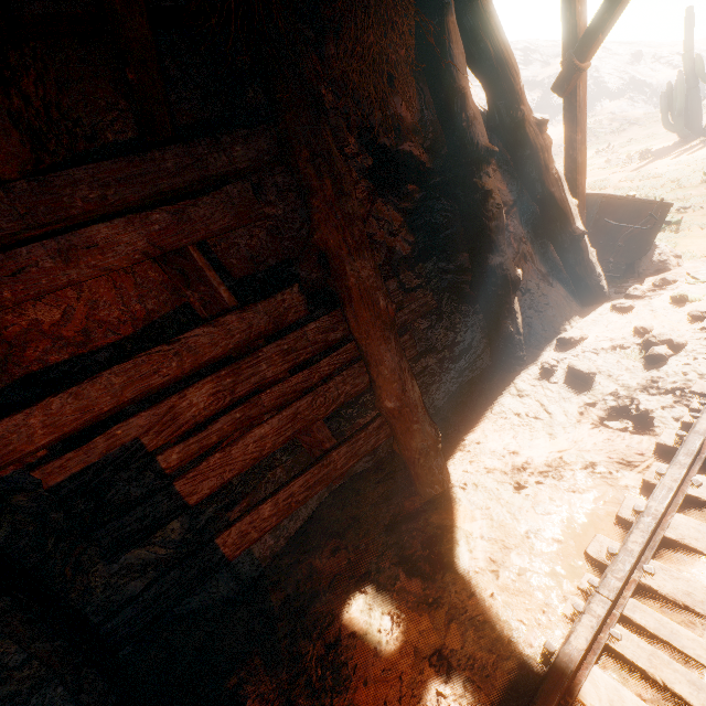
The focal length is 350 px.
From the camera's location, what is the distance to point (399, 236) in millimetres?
3512

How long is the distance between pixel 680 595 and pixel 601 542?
0.44m

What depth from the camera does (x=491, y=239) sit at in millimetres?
3660

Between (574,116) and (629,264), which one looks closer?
(574,116)

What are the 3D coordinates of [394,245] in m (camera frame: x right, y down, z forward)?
(0.41, -1.06, 3.47)

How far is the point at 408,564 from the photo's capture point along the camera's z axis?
8.80 ft

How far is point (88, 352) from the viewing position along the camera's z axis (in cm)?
221

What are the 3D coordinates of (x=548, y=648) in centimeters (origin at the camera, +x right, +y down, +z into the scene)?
(109, 164, 196)

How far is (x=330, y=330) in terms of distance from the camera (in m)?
2.71

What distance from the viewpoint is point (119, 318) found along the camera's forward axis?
225 centimetres

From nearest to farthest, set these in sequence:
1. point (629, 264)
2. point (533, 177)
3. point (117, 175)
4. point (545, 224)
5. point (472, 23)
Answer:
1. point (117, 175)
2. point (472, 23)
3. point (533, 177)
4. point (545, 224)
5. point (629, 264)

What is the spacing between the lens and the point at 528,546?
2.52m

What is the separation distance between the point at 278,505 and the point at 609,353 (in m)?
3.97

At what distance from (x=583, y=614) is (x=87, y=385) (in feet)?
10.1

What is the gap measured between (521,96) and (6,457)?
198 inches

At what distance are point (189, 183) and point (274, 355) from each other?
117 cm

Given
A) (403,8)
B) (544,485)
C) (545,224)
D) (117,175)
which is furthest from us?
(545,224)

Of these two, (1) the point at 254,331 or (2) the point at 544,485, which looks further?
(2) the point at 544,485

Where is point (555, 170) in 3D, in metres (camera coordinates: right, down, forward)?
(2.36, -2.13, 4.12)

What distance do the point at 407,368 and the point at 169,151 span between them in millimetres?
2115

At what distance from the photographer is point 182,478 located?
2.27 metres

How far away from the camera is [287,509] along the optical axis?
8.80 ft

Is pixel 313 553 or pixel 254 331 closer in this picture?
pixel 254 331
